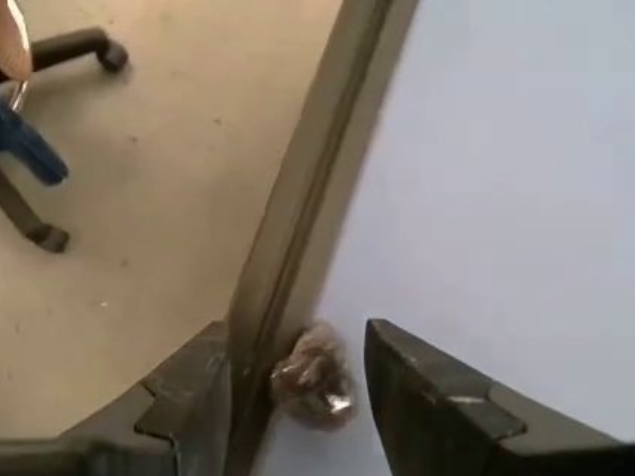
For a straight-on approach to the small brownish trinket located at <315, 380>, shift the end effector 0.6 centimeters to the right and 1.3 centimeters down.
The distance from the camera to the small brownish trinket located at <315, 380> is 12.2 centimeters.
